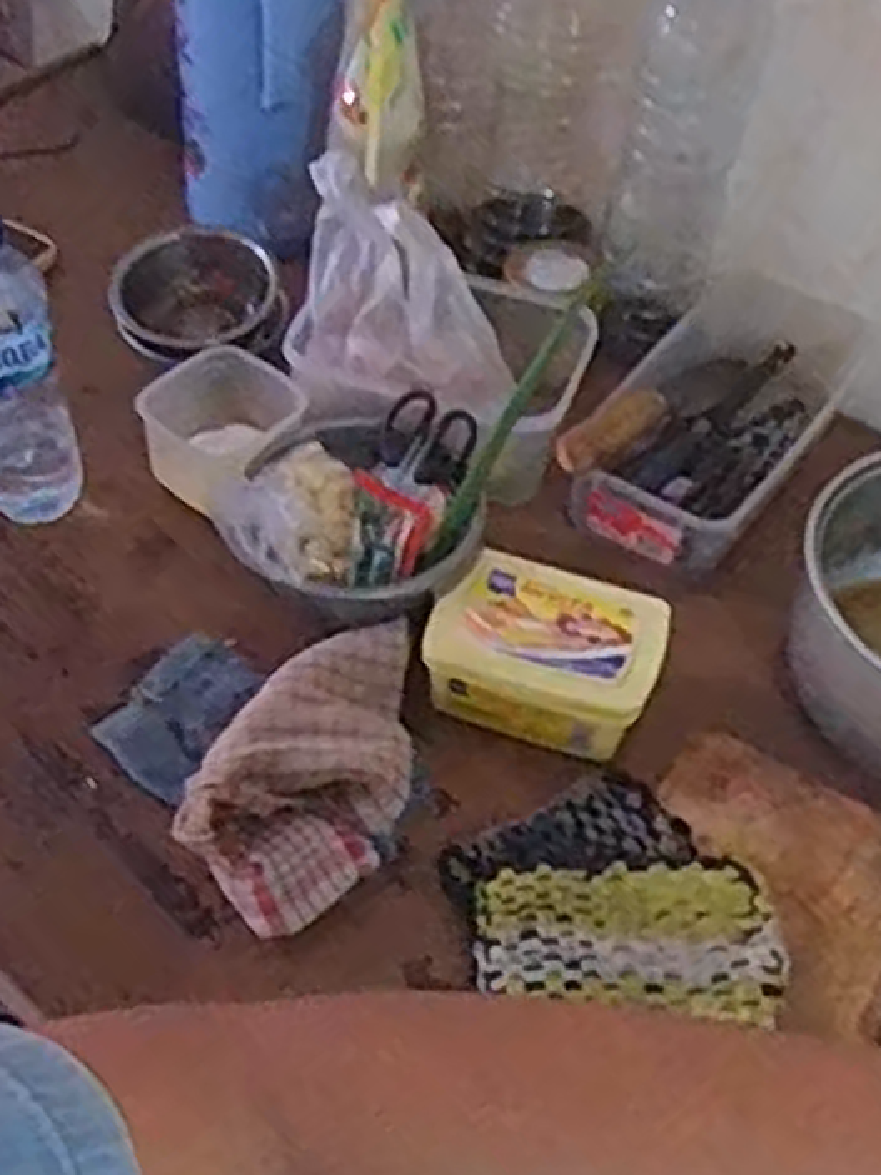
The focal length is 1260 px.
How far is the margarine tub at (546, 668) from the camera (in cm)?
75.3
